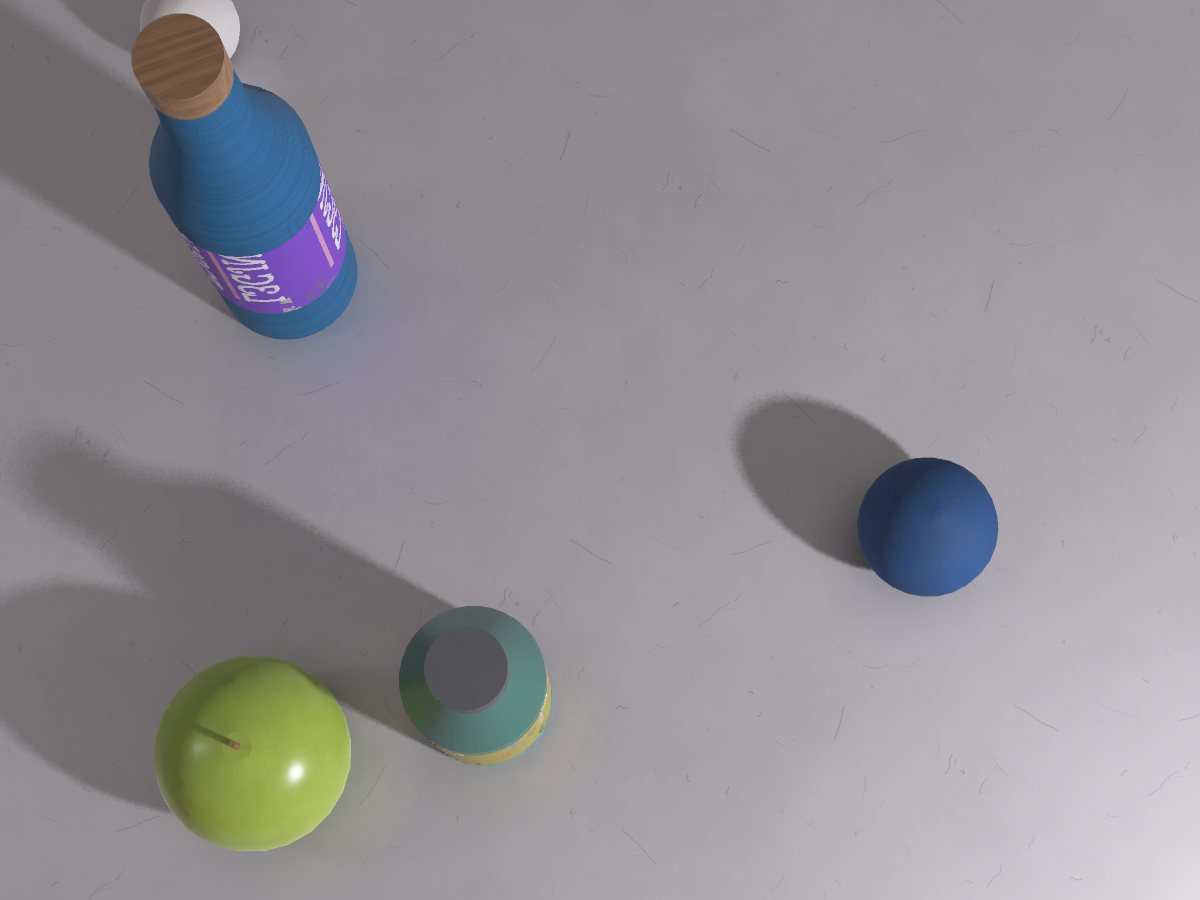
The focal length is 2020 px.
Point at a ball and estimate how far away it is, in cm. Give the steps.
Location: (927, 526)
Endpoints: (857, 527), (997, 527)
Apparent span = 997 - 857 = 140 px
True span ≈ 5.5 cm
Depth = focal length · true span / apparent span = 2020 · 5.5 / 140 = 79.4 cm
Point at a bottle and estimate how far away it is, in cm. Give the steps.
Location: (243, 184)
Endpoints: (170, 217), (306, 132)
Apparent span = √((306 - 170)² + (217 - 132)²) = 160 px
True span ≈ 5.8 cm
Depth = focal length · true span / apparent span = 2020 · 5.8 / 160 = 73.2 cm
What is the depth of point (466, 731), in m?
0.741
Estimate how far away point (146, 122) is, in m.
0.892
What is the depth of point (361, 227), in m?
0.881
